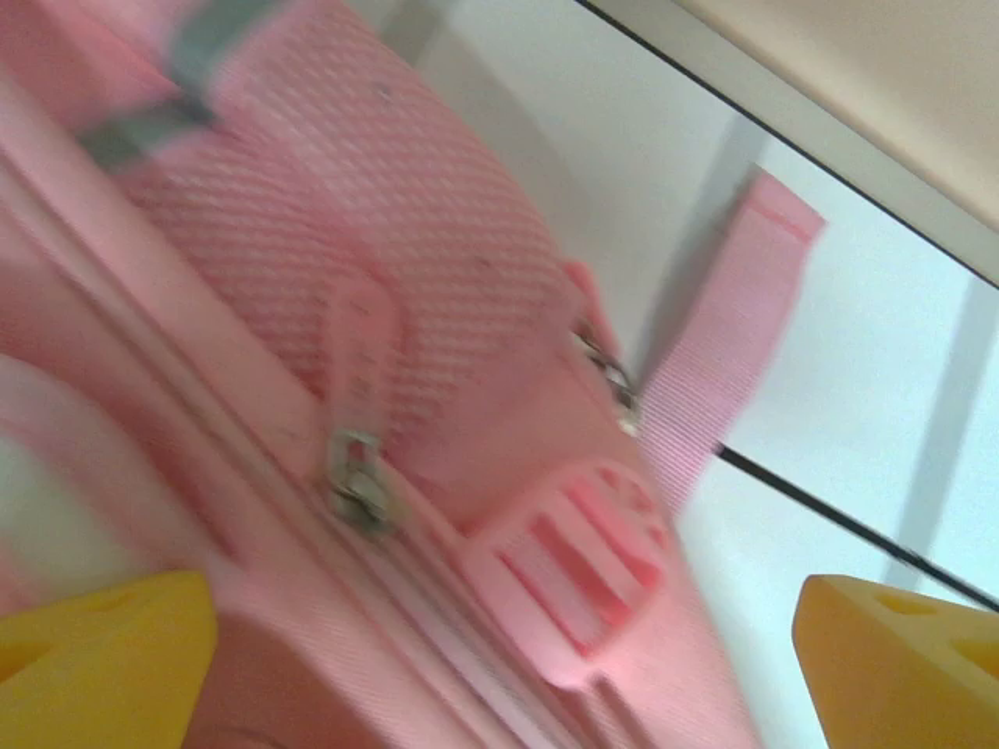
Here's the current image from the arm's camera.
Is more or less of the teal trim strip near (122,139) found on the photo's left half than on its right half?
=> more
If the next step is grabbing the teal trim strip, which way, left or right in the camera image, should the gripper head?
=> left
